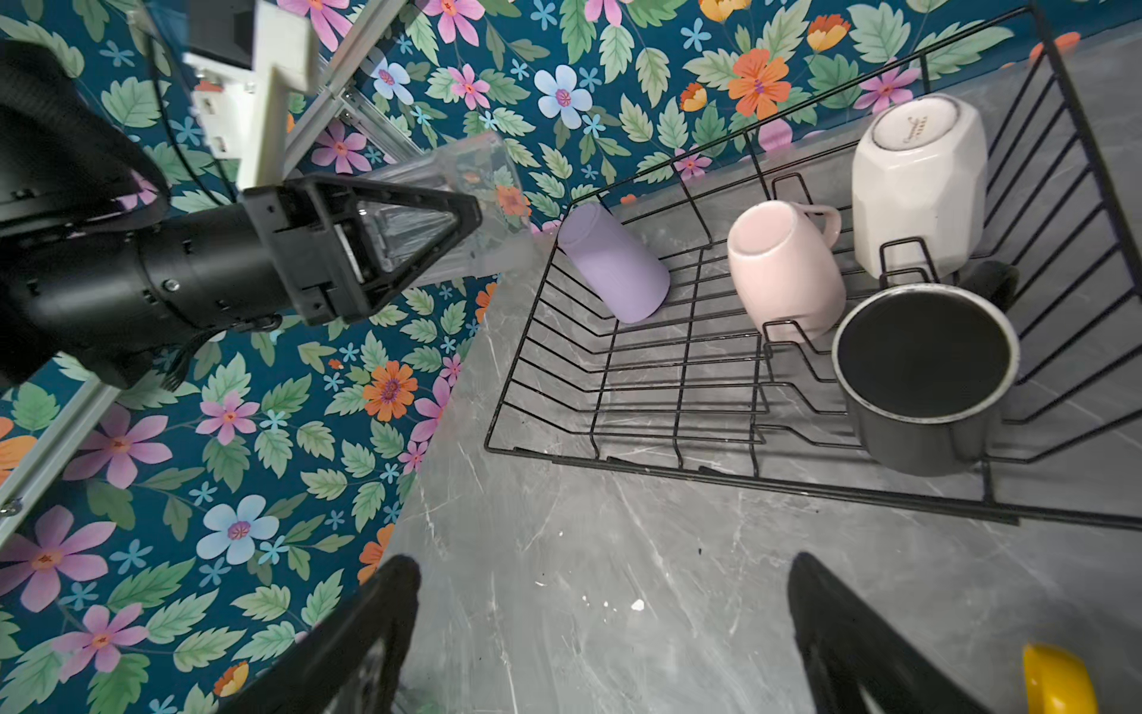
Operator: Could you tell me whether the lilac tumbler would fit into a gap 3 cm wide? Return a boolean.
Robot: False
Operator: Tell me the actual length of the lilac tumbler. Use centimetres.
Robot: 14.4 cm.
Operator: how far away is the lilac tumbler from the camera in this shot
Use centimetres.
Robot: 45.5 cm.
Operator: So how far away from us is the rack in this picture? Use centimetres.
Robot: 44.7 cm.
